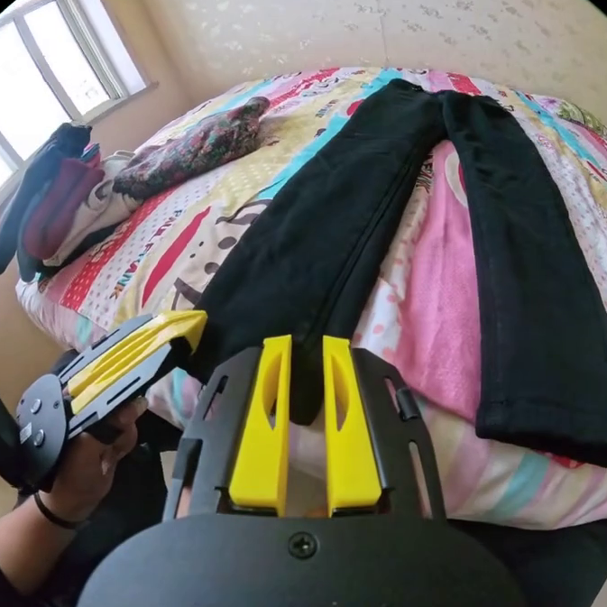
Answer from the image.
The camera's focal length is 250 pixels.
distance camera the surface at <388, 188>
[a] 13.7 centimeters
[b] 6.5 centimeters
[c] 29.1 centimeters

[c] 29.1 centimeters

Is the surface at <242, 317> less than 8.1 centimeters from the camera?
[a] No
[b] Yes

[a] No

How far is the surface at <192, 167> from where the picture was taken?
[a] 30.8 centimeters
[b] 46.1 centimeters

[b] 46.1 centimeters

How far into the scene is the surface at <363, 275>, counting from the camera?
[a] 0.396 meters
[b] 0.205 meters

[b] 0.205 meters

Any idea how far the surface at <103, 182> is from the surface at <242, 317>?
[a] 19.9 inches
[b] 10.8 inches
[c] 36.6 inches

[a] 19.9 inches

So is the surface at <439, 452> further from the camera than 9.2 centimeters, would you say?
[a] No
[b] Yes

[b] Yes

